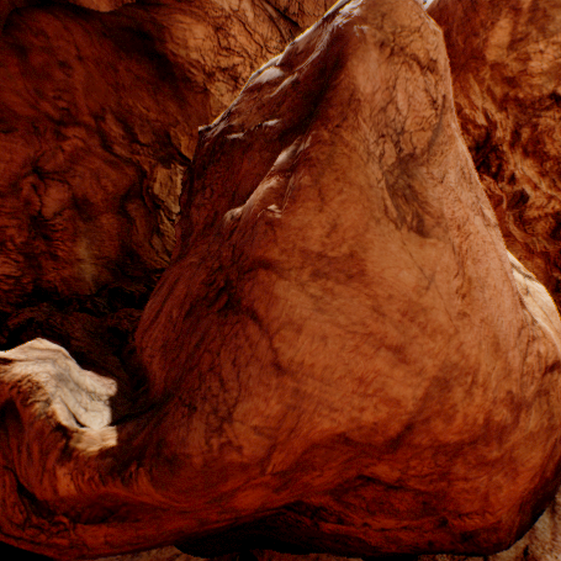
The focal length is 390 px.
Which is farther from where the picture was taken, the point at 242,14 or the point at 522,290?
the point at 242,14

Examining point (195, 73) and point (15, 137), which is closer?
point (15, 137)

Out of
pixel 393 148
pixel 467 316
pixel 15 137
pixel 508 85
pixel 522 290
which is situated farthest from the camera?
pixel 508 85

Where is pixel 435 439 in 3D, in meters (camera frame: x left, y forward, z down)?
(-1.87, 4.66, 1.91)

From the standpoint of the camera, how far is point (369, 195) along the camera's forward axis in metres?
4.48

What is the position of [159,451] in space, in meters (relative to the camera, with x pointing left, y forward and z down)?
(1.16, 3.84, 1.66)

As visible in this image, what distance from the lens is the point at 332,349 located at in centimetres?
392

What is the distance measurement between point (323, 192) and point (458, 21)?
17744 mm

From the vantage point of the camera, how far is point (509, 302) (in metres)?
5.82

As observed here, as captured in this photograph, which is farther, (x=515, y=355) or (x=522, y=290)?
(x=522, y=290)

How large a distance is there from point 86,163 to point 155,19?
5.59 meters

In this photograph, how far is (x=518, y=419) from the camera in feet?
17.4

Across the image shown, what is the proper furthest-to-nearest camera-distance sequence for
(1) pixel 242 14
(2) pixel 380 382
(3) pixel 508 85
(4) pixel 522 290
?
(3) pixel 508 85
(1) pixel 242 14
(4) pixel 522 290
(2) pixel 380 382

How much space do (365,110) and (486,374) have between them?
12.1 feet

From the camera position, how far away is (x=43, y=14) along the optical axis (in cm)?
1201

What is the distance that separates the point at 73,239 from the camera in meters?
12.5

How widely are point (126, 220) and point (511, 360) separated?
1194 centimetres

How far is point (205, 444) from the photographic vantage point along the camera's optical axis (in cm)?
355

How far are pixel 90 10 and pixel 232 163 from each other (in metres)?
10.9

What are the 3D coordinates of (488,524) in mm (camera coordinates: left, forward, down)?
(-3714, 6884, 4342)

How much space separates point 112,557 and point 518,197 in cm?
1889

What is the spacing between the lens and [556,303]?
15453 millimetres

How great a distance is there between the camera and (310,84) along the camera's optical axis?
5776 mm
